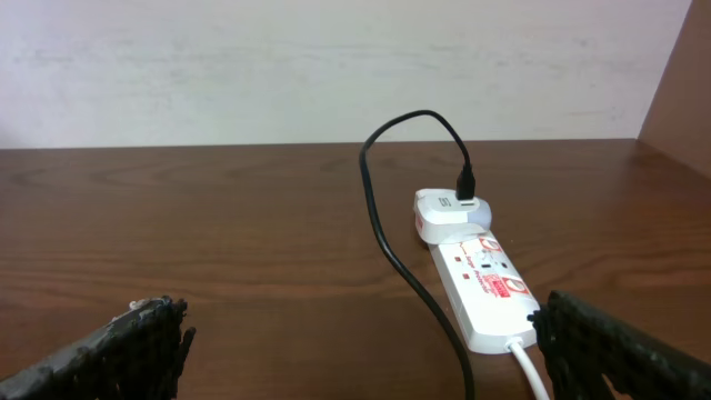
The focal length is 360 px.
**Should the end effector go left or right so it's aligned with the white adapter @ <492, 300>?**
From what I can see, right.

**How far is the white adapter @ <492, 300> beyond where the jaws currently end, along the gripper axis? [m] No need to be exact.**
About 0.16 m.

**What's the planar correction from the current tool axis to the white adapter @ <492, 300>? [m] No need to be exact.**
Move 0.11 m right and 0.12 m down.

